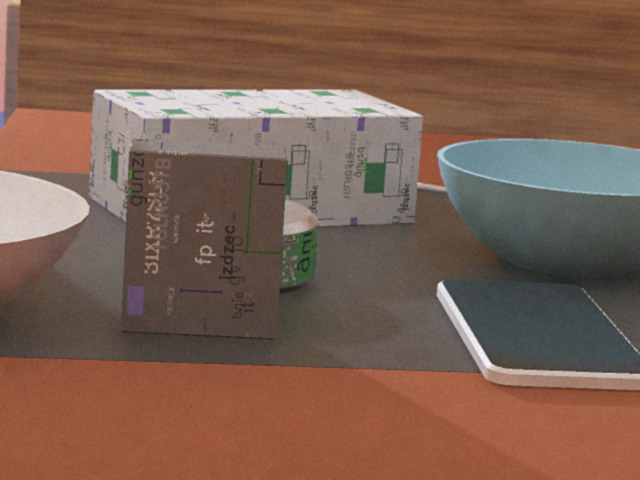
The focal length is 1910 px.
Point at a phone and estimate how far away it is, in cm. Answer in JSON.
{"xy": [540, 336], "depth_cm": 86.5}
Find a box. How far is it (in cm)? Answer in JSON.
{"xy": [318, 131], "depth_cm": 107.5}
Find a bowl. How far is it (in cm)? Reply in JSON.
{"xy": [549, 215], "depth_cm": 96.9}
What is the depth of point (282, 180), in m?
0.84
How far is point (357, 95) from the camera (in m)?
1.16
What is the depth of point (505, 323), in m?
0.88
